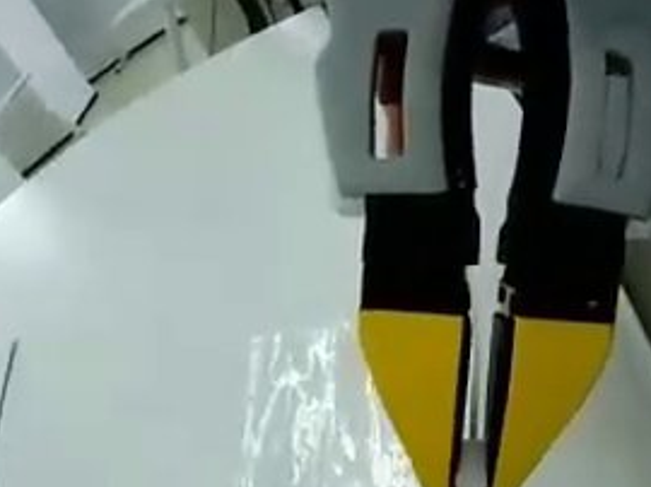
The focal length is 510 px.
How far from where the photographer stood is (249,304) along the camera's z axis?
0.357m

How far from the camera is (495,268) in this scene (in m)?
0.279

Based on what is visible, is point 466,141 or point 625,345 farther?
point 625,345

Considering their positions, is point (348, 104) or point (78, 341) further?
point (78, 341)

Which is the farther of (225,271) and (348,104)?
(225,271)

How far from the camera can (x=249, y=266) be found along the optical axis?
38.4cm

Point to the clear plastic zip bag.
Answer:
(326, 430)

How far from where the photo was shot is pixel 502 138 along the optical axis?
0.350 meters

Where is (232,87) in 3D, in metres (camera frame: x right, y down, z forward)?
(-0.128, -0.200, 0.639)

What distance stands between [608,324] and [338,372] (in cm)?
21.0

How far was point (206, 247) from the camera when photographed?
0.428 metres

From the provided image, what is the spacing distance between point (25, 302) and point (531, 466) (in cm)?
63.7

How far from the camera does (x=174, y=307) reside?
0.399 m

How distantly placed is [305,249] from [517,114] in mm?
188

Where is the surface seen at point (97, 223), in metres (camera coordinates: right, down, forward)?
(-0.281, -0.031, 0.579)

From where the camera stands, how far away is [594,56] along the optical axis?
3.46 inches

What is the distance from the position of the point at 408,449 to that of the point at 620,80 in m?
0.092

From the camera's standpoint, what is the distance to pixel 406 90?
3.88 inches
